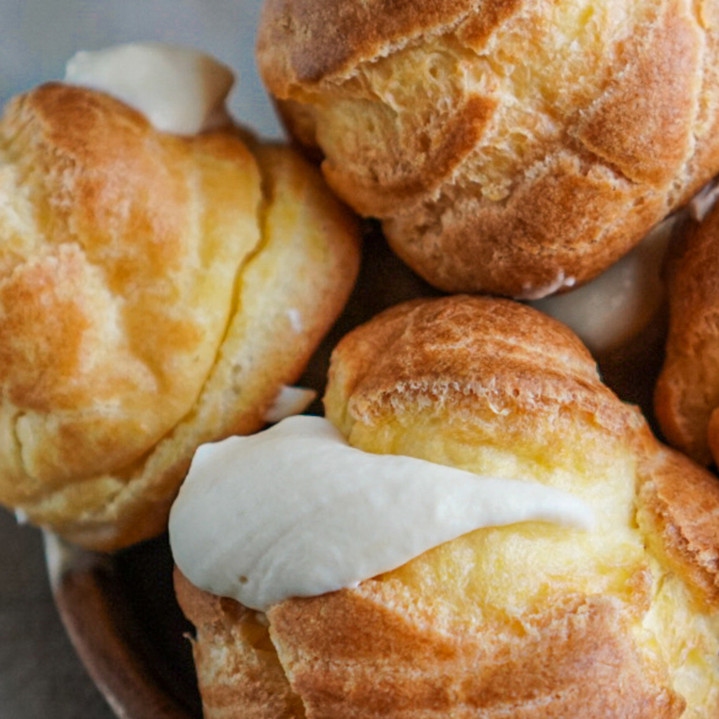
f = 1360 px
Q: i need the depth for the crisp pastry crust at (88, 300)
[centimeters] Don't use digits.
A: seventeen centimetres
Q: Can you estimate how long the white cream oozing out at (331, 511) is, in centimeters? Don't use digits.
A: five centimetres
